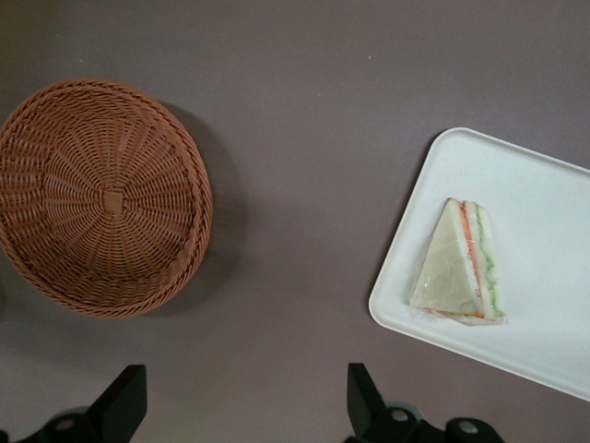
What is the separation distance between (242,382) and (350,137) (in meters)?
0.37

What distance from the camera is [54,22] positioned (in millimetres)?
460

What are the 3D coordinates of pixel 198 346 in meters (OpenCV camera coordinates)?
(-0.142, 0.173, 0.512)

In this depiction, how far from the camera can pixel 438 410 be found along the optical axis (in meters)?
0.49

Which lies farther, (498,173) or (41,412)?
(41,412)

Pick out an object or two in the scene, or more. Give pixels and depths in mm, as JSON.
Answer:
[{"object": "cream tray", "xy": [544, 232], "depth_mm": 434}, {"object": "round reddish-brown wicker basket", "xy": [97, 197], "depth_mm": 472}, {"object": "sandwich", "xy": [463, 266], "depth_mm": 387}]

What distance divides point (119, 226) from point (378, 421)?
46.0 cm

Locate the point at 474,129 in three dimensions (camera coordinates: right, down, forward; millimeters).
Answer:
(211, -115, 425)

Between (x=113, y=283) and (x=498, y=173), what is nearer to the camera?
(x=498, y=173)

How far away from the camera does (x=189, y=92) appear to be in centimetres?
45.4

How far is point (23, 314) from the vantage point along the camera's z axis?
1.760 feet

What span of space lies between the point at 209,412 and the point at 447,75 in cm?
55.8

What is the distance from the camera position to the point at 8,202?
0.45m

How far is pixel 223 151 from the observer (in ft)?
1.52

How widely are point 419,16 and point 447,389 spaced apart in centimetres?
47.3

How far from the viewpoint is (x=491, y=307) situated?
354 millimetres

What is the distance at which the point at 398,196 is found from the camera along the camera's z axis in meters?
0.45

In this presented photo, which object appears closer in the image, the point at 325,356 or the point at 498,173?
the point at 498,173
